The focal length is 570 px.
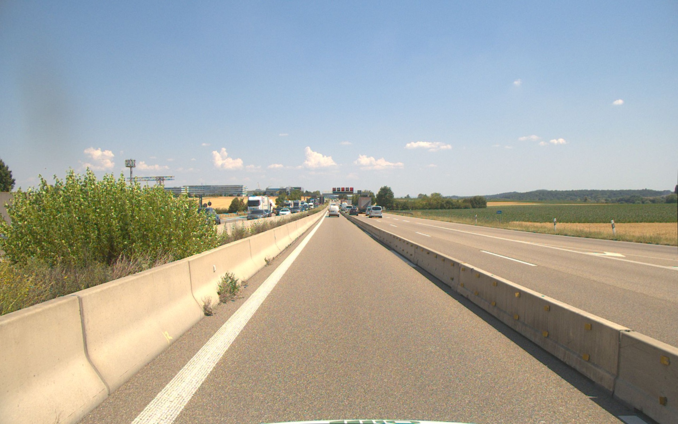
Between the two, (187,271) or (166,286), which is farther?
(187,271)

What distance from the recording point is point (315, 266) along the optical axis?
615 inches

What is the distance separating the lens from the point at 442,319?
26.9ft

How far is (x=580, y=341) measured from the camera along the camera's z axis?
565 centimetres

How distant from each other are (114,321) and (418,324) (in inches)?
159

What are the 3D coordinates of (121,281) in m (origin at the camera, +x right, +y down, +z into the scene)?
(-2.23, 0.70, 5.71)

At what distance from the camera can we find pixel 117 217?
9.06m

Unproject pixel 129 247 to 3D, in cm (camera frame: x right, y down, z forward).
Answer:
(-330, 58, 876)

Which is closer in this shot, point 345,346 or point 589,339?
point 589,339

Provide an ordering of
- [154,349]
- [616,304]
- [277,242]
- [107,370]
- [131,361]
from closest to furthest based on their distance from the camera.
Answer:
[107,370], [131,361], [154,349], [616,304], [277,242]

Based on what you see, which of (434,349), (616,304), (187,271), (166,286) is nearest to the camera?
(434,349)

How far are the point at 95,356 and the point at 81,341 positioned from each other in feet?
0.86

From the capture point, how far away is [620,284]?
12371 mm

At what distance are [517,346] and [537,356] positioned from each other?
41 centimetres

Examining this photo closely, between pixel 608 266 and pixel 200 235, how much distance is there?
40.2 ft

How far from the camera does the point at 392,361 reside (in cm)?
591

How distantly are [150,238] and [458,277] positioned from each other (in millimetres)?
5737

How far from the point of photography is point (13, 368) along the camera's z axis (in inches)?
140

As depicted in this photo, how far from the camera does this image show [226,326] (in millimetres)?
7484

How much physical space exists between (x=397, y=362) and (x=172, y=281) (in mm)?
3019

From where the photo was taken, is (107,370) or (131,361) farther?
(131,361)

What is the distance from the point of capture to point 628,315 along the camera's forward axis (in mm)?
8737

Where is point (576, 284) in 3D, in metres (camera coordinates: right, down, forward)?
(4.95, 1.55, 12.17)
